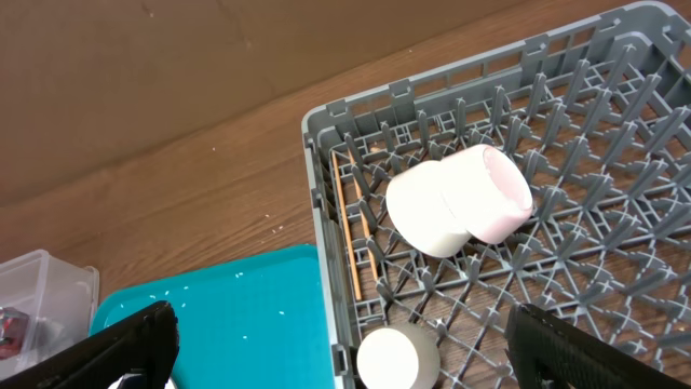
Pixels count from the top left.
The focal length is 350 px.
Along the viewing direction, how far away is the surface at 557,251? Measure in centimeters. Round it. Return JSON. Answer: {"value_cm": 41}
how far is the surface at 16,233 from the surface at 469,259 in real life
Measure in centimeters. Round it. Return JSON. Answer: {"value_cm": 91}
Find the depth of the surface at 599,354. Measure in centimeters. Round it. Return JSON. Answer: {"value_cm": 6}
